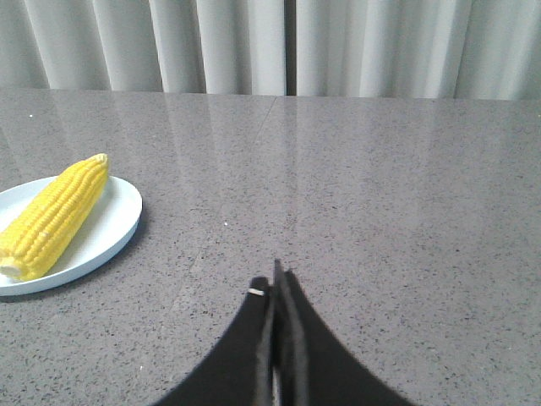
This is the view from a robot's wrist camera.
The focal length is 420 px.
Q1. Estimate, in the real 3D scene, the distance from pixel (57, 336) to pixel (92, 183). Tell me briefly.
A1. Somewhere around 16.7cm.

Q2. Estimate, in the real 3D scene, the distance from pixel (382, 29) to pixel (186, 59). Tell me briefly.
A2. Somewhere around 35.9cm.

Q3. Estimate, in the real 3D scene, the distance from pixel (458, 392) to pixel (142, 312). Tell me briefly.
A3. Somewhere around 23.4cm.

